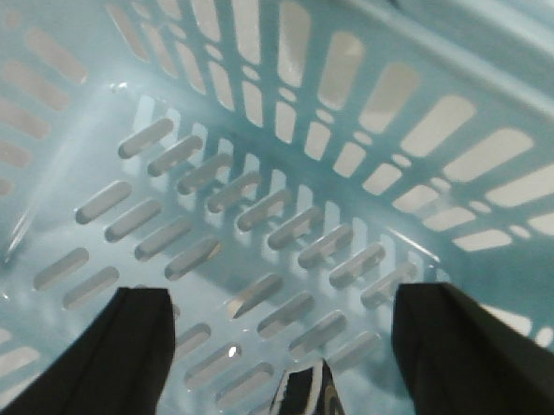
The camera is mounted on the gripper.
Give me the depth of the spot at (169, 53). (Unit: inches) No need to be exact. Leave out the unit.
9
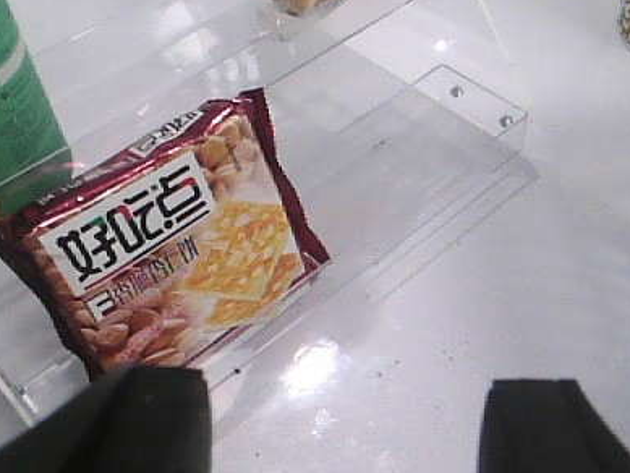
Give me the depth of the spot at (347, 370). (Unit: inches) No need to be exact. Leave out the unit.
17
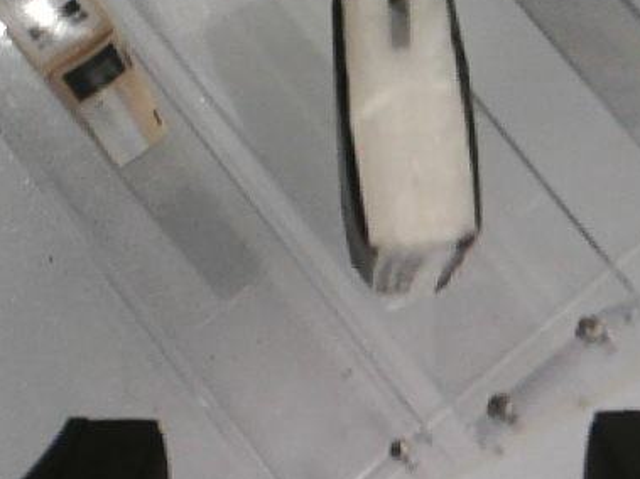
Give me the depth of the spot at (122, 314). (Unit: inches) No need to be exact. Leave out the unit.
12
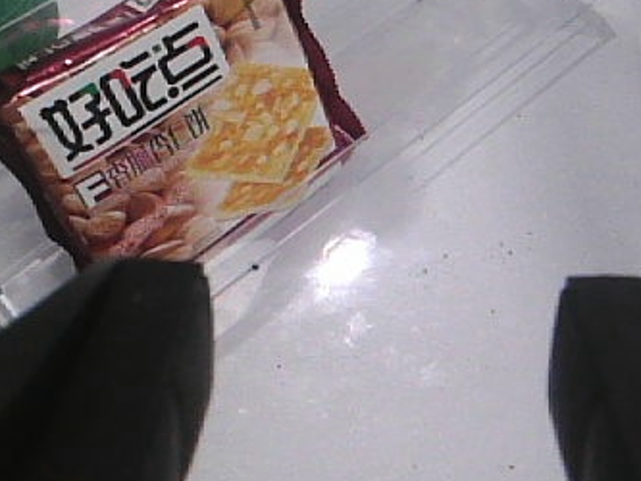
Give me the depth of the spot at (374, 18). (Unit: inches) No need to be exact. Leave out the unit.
21
